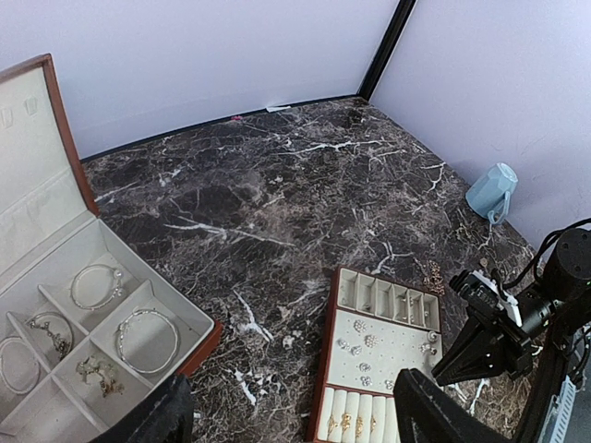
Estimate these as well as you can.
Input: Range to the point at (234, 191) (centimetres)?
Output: I'd estimate 44.9 cm.
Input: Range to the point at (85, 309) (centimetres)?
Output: Around 27.5 cm.
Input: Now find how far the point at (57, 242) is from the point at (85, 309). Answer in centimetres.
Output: Just about 7.6 cm.
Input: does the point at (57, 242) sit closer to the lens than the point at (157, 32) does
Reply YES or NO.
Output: YES
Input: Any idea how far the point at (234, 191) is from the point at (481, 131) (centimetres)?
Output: Straight line: 63.3 cm.
